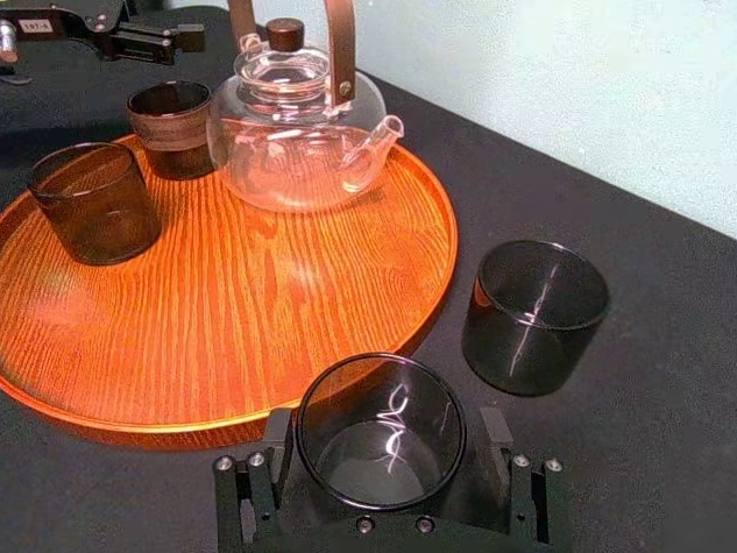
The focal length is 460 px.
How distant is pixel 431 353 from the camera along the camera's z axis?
274mm

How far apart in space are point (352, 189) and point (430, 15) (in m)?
0.259

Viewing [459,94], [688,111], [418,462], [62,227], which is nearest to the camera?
[418,462]

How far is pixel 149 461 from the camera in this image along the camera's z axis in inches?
8.78

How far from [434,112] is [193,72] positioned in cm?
31.6

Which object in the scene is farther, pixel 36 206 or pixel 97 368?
pixel 36 206

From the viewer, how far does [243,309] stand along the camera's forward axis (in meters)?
0.294

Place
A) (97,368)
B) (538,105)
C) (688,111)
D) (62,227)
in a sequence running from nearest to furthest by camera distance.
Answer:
(97,368) < (62,227) < (688,111) < (538,105)

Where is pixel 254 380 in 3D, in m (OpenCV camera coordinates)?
(-0.064, 0.058, 0.256)

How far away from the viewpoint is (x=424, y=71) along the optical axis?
1.703 ft

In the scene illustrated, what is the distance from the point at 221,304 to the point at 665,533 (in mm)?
266

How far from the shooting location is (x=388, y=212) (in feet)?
1.200

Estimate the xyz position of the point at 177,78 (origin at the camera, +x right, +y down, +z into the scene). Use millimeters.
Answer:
(-237, -246, 569)

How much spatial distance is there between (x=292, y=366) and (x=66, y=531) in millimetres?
126

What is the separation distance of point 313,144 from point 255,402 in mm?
178

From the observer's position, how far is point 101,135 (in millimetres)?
462

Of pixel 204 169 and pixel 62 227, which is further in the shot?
pixel 204 169

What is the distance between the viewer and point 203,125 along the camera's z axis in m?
0.372

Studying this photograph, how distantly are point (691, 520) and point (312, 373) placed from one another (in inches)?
7.68

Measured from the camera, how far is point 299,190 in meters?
0.339

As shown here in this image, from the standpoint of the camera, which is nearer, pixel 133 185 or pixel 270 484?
pixel 270 484

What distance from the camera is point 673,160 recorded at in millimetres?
364

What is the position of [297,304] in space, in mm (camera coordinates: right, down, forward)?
(-46, 18, 297)
